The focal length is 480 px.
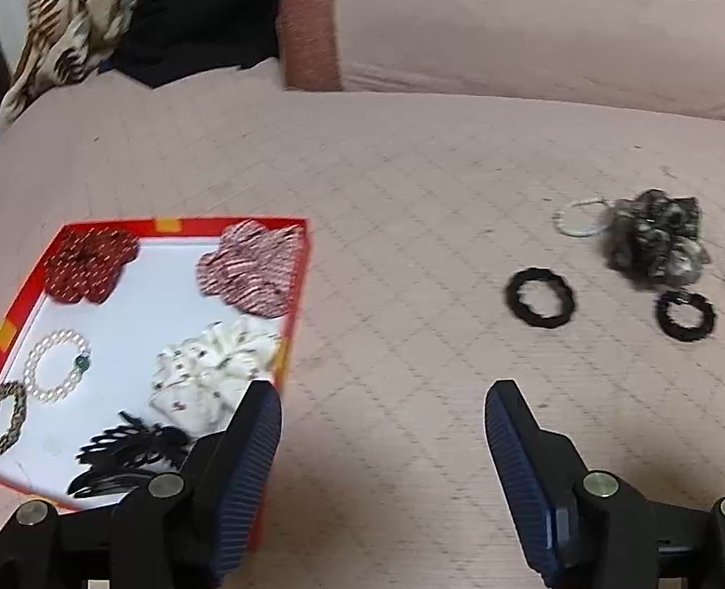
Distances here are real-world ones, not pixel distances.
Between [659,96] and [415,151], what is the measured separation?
39.4 cm

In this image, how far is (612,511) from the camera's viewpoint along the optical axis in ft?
0.216

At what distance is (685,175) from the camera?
1.458ft

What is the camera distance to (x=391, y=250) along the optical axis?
15.99 inches

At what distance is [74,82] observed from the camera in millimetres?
707

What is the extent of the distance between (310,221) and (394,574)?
30.8 centimetres

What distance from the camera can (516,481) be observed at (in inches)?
3.33

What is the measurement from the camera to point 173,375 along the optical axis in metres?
0.291

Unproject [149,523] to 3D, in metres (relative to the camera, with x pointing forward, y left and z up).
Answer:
(0.076, 0.040, -0.043)

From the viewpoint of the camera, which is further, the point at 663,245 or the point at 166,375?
the point at 663,245

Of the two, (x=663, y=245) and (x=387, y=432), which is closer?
(x=387, y=432)

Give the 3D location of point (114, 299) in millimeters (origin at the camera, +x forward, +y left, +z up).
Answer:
(379, 217, -7)

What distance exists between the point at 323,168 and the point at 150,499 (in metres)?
0.445

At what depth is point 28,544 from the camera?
0.064 m

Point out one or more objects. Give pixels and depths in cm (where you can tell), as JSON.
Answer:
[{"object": "pale ring bracelet", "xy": [580, 216]}, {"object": "brown bead bracelet", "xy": [3, 419]}, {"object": "dark scrunchie", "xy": [654, 238], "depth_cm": 33.4}, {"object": "pink bolster", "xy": [529, 36], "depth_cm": 54.3}, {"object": "pearl bracelet", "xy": [58, 367]}]

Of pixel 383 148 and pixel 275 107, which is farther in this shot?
pixel 275 107

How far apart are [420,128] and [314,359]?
32.2cm

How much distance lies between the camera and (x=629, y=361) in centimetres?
31.3
